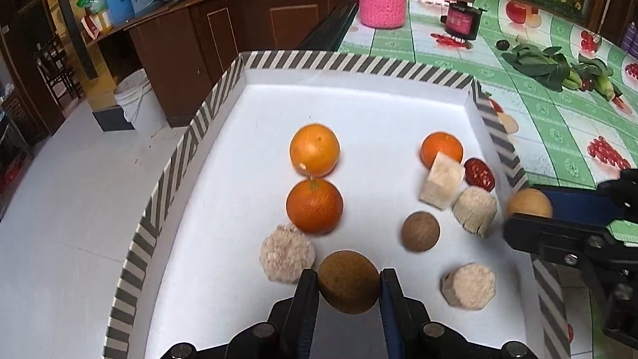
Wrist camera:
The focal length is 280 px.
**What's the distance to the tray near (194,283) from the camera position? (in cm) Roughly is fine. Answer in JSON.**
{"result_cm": 14}

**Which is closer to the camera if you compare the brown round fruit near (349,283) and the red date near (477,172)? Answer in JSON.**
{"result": "brown round fruit"}

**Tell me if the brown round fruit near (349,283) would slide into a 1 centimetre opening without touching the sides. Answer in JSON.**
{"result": false}

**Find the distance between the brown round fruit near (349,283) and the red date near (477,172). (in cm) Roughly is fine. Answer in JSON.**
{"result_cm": 13}

